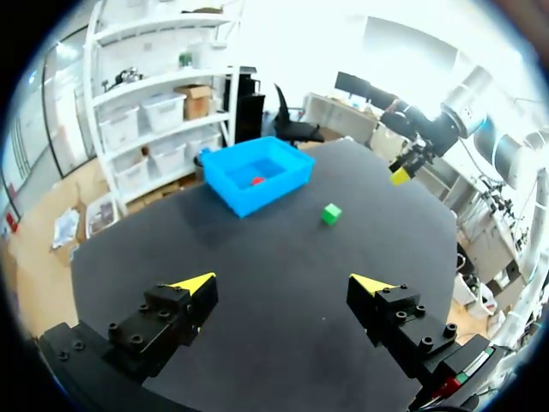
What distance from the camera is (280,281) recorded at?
27.7 centimetres

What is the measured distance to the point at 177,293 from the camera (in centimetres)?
6.8

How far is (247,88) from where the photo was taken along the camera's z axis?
1497 mm

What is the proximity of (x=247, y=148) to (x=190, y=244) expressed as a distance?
0.29 meters

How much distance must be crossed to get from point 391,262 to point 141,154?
1.55m

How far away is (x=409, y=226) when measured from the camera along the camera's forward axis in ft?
1.44

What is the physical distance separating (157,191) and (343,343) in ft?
5.29

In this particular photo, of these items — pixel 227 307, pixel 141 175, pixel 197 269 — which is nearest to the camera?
pixel 227 307

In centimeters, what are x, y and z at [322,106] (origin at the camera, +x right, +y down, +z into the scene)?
(70.3, -184.2, 276.9)

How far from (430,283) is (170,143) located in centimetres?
176.5

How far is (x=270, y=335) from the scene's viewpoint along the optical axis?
0.699 feet

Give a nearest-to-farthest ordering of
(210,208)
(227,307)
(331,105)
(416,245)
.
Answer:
(227,307) < (210,208) < (416,245) < (331,105)

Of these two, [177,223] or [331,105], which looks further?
[331,105]

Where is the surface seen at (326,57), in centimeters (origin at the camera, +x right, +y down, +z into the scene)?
(71.3, -246.4, 209.3)

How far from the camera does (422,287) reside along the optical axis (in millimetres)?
295

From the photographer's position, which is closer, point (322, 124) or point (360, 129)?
point (360, 129)

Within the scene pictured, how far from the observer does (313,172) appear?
0.54 meters

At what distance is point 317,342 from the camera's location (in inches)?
8.35

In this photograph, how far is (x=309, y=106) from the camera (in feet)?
8.39

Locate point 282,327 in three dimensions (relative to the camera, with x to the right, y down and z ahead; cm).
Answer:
(0.0, 17.0, 22.4)

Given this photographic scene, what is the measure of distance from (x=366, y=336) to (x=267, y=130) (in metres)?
2.10

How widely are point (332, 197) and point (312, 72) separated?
2.69 meters

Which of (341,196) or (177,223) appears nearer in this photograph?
(177,223)
